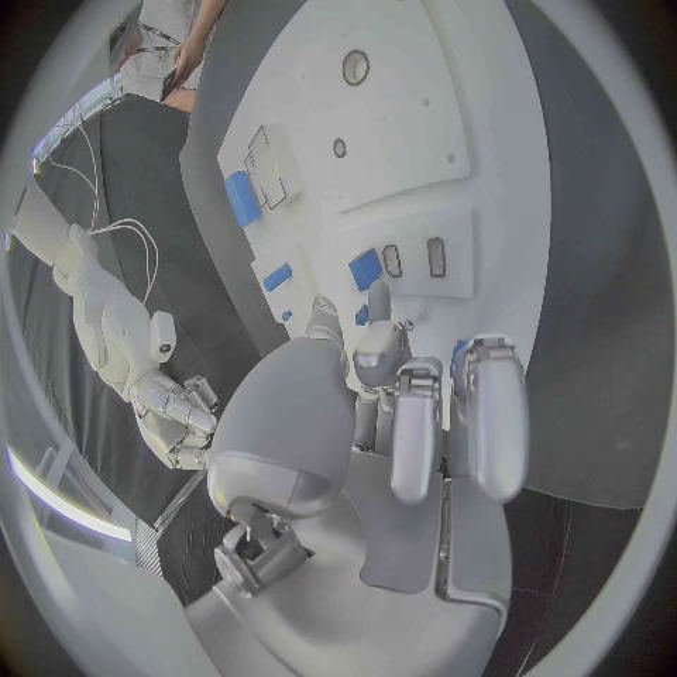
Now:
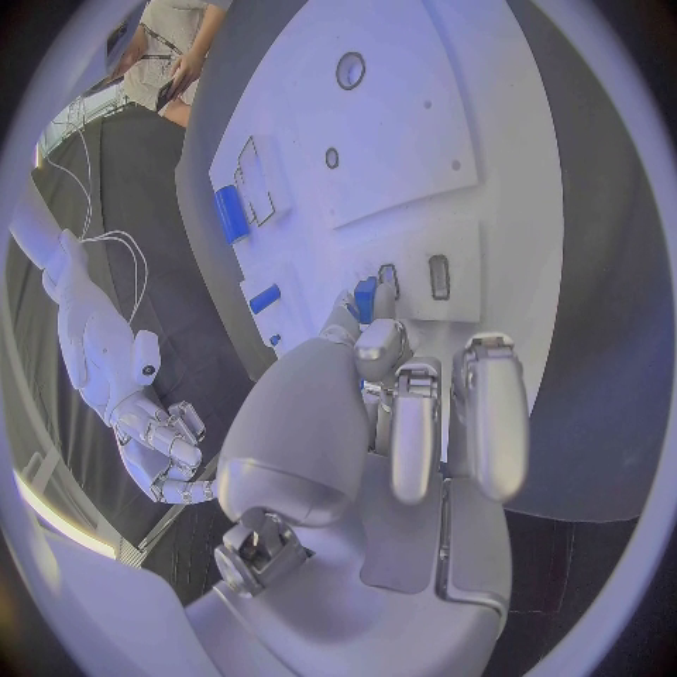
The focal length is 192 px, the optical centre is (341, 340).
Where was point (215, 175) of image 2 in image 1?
[223, 161]
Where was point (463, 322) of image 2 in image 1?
[457, 298]
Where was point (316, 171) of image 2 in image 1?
[325, 159]
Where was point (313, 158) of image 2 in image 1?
[322, 148]
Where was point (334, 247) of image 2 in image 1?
[342, 229]
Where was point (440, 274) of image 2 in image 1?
[437, 254]
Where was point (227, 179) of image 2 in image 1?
[238, 165]
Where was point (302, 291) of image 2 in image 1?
[312, 269]
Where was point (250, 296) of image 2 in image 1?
[262, 276]
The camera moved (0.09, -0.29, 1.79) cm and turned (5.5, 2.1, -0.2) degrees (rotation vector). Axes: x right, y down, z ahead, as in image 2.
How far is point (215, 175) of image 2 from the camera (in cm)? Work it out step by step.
Same point in image 1: (223, 161)
Lens distortion: too large to triangulate
Depth by eye ≈ 22.5 cm
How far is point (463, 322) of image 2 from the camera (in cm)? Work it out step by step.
Same point in image 1: (457, 298)
Lens distortion: too large to triangulate
Depth by eye ≈ 11.7 cm
